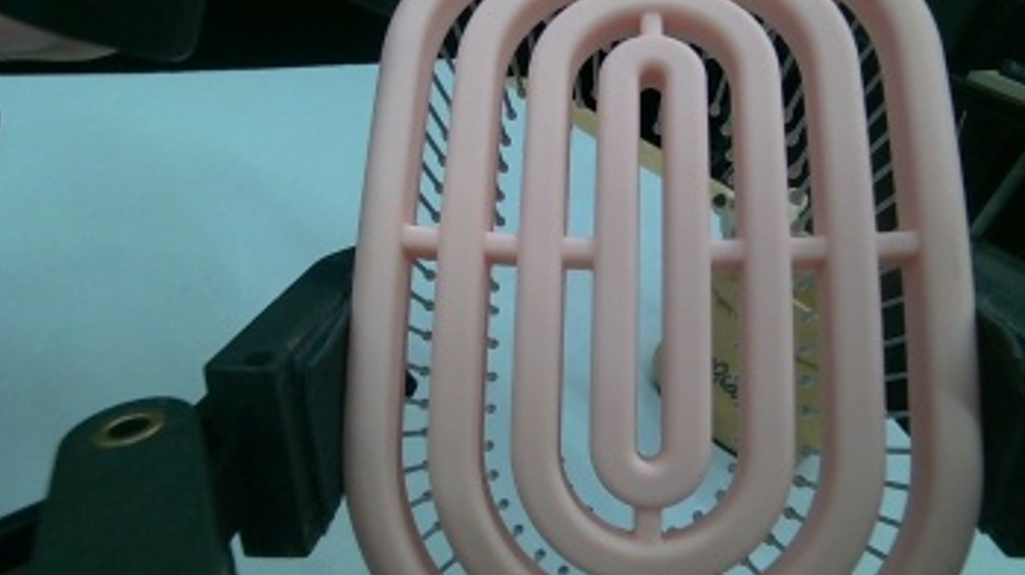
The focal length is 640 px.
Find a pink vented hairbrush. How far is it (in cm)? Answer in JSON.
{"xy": [721, 24], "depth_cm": 8.0}
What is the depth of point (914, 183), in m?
0.07
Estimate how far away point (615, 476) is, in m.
0.07
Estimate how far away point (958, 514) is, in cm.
6.4
